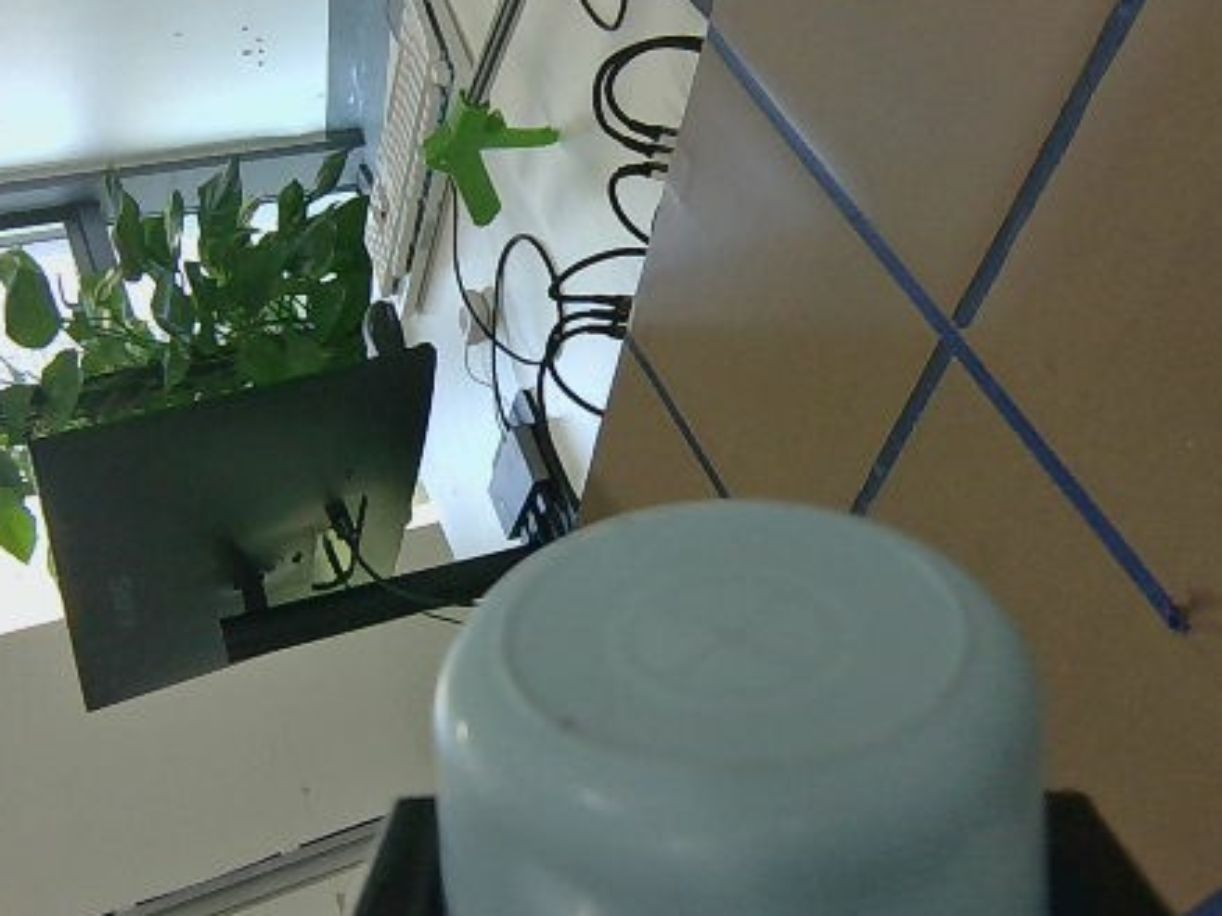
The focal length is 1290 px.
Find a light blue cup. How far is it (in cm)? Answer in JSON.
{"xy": [741, 783], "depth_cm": 10.2}
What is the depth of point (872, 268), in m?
0.62
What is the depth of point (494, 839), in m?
0.11
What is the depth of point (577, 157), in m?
1.06
